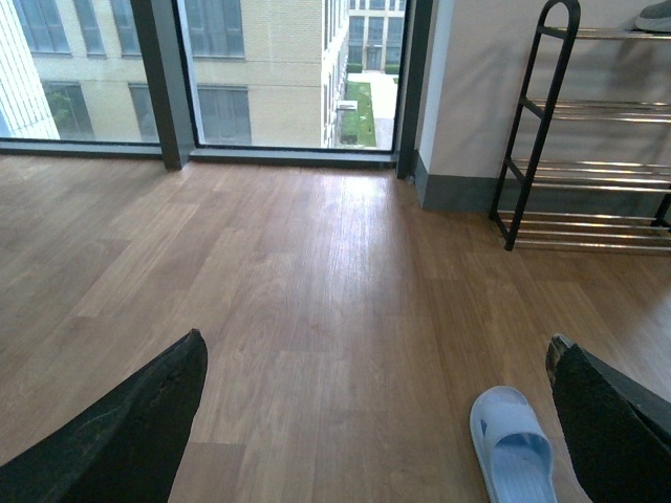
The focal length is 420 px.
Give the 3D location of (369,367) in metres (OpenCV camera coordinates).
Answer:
(0.062, 0.197, 0.749)

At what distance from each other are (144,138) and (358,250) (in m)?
1.170

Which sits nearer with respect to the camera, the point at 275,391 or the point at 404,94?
the point at 275,391

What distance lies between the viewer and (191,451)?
610mm

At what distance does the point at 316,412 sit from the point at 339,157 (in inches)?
45.77

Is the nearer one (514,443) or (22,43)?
(514,443)

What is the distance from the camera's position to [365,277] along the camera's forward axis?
983 mm

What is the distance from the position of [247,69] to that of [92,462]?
1730 mm

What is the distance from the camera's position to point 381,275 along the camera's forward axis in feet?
3.254

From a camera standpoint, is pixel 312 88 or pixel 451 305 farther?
pixel 312 88

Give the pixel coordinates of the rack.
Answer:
(588, 178)

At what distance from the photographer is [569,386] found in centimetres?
8.9

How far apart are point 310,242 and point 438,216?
1.345ft

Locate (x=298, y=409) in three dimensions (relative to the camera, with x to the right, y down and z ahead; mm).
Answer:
(-59, 246, 675)

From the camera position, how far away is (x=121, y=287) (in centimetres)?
94.4

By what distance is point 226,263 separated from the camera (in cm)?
102.9

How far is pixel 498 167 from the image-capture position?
1.213 m

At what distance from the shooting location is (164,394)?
0.079m
